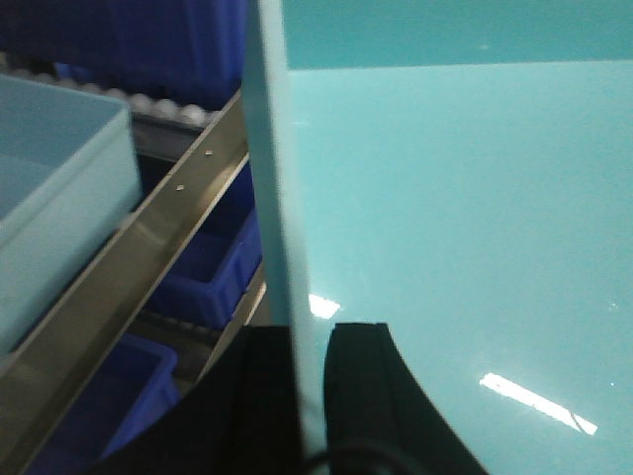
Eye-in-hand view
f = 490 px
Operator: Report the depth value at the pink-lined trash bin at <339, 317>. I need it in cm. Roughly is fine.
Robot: I can't spot any pink-lined trash bin.
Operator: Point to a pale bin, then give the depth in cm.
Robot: <49, 198>, 34 cm
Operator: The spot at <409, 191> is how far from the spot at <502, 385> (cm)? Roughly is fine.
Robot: 8 cm.
